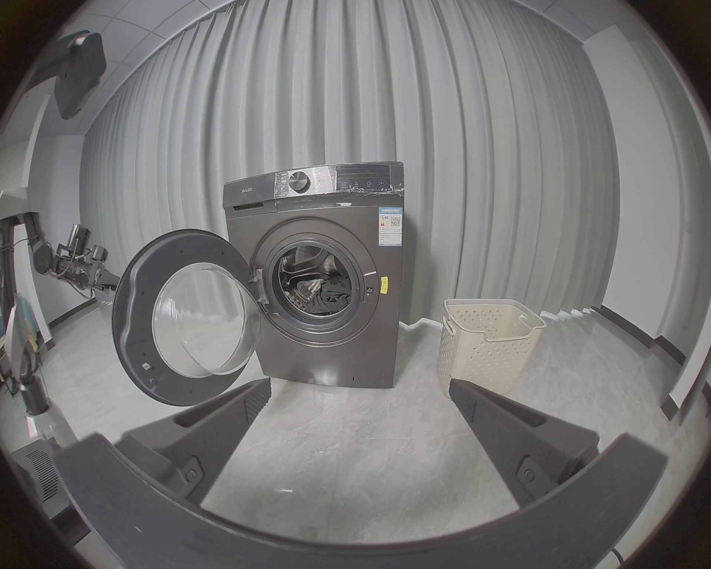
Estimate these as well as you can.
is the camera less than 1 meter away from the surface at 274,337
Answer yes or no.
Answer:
yes
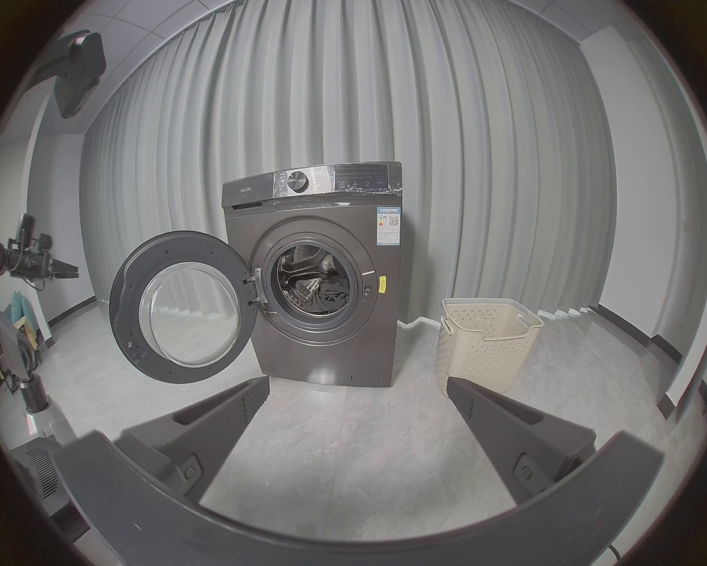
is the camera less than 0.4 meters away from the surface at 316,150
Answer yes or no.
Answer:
no
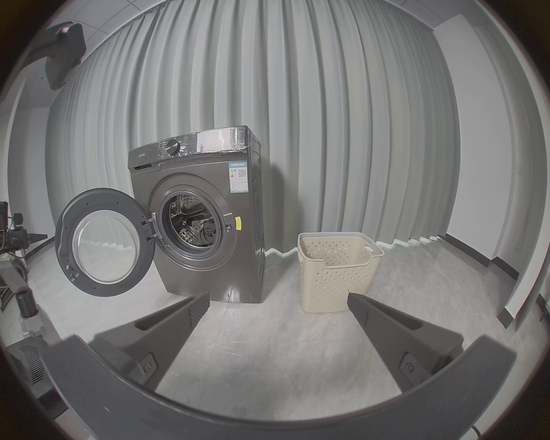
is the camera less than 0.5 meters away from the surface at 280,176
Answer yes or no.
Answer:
no
